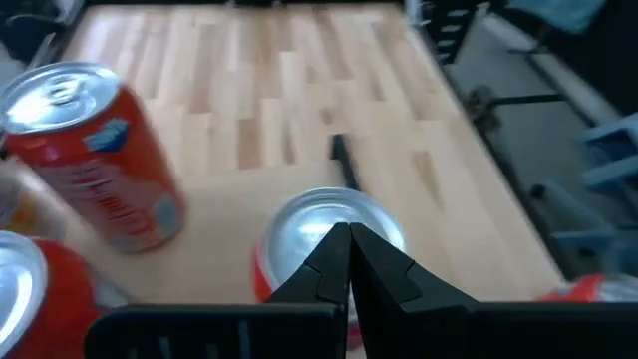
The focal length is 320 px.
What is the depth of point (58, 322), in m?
0.109
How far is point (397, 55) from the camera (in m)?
0.684
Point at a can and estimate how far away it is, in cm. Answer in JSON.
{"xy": [81, 136], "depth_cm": 15.4}
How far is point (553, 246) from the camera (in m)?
0.437
